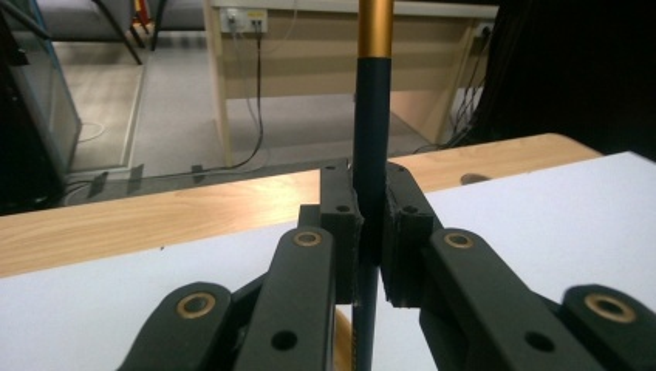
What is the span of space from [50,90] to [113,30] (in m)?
1.652

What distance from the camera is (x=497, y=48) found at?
1.288 meters

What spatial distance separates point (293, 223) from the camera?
0.965ft

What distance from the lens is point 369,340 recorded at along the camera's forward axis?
104 millimetres

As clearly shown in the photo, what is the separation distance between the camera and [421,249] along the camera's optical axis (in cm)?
8.0

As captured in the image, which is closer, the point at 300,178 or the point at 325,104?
the point at 300,178

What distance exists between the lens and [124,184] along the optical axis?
1.442 meters

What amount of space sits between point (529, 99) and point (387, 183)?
1.373m

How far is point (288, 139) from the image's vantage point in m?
1.880

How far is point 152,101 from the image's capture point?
7.201 ft

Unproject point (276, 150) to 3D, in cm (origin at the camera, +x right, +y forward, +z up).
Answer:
(-27.1, 178.0, 18.4)

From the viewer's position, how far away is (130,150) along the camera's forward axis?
5.489 feet

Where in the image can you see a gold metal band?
(375,31)

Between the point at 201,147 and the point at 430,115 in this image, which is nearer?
the point at 201,147

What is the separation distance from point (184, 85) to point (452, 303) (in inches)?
107.48

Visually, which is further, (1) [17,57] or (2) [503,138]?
(2) [503,138]

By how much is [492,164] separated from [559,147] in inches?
5.67

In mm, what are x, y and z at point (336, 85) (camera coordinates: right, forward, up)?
(41, 1546, 459)
